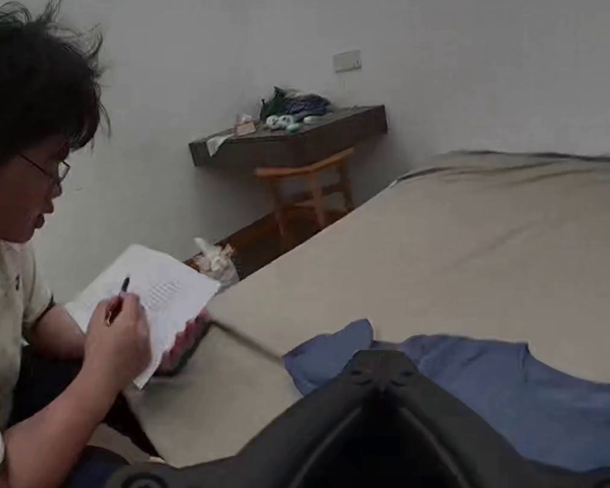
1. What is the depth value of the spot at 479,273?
61.6 centimeters
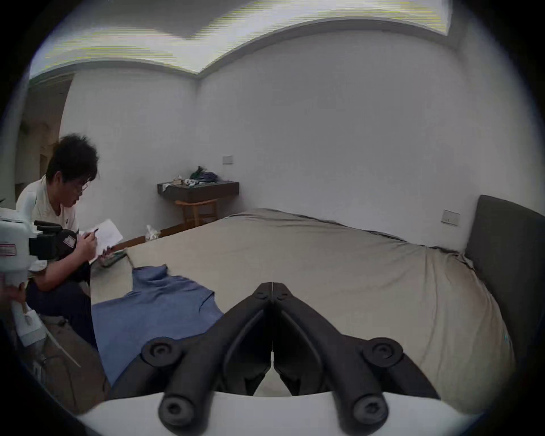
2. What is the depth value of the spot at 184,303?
42.3 centimeters
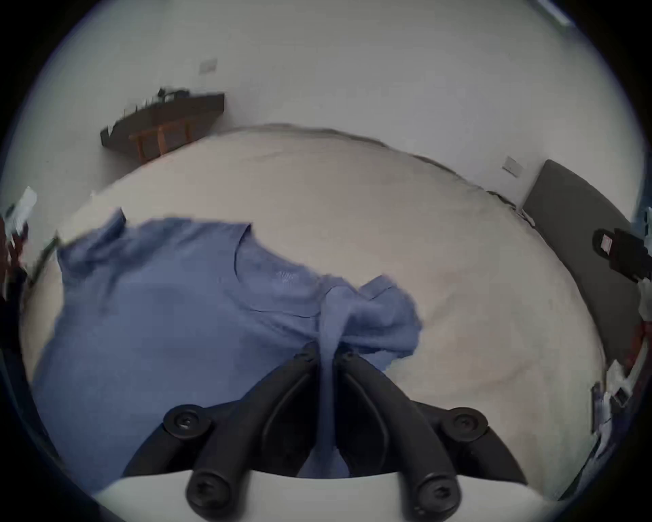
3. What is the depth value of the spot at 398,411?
5.0 centimeters
